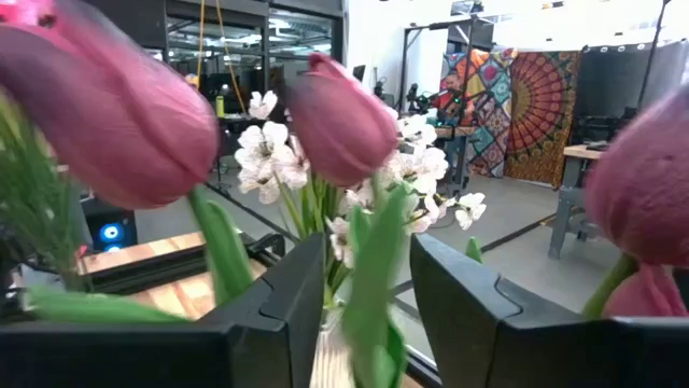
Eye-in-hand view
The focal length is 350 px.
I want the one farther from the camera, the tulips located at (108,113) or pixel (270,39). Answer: pixel (270,39)
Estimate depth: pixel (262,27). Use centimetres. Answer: around 455.7 cm
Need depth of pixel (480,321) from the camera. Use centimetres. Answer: around 6.4 cm
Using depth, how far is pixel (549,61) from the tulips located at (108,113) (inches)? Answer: around 191.4 in
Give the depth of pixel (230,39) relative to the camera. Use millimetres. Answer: around 4410 mm
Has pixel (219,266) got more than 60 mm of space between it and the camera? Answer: yes
